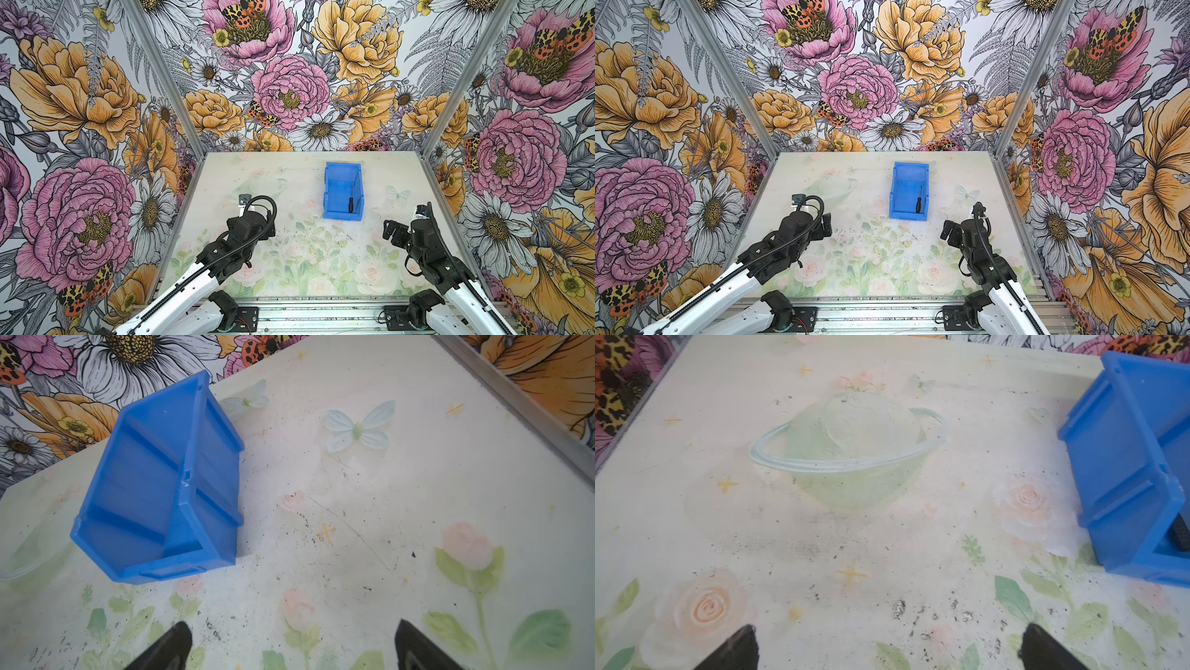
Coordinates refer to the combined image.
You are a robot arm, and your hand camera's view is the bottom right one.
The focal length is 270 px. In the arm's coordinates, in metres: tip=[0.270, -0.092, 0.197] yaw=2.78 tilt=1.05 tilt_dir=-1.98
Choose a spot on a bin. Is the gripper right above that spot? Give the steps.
Bin: pixel (1115, 453)
Going straight down, the gripper lands at: (874, 667)
Gap right in the image ≈ 0.265 m
Gap up in the image ≈ 0.186 m
Image right, in the arm's axes = (cos(yaw), sin(yaw)) = (cos(2.78), sin(2.78)) = (-0.935, 0.354)
Image up, in the arm's axes = (-sin(yaw), cos(yaw)) = (-0.354, -0.935)
Move = gap right × image right + gap up × image up = 0.265 × (-0.935, 0.354) + 0.186 × (-0.354, -0.935) = (-0.314, -0.080) m
New position = tip + move = (0.270, -0.092) + (-0.314, -0.080) = (-0.044, -0.172) m
Length of the move = √((-0.314)² + (-0.080)²) = 0.324 m
Lined up (within 0.02 m)? 0.324 ≥ 0.02, so no
